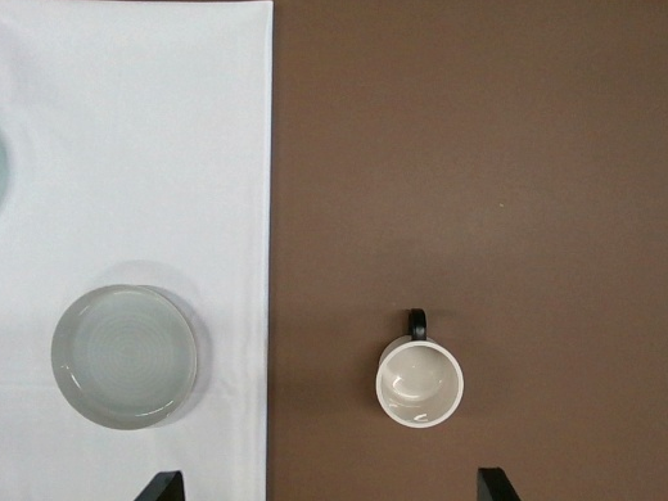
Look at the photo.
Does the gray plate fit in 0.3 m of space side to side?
Yes

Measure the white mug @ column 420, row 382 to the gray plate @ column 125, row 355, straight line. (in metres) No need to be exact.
About 0.37 m

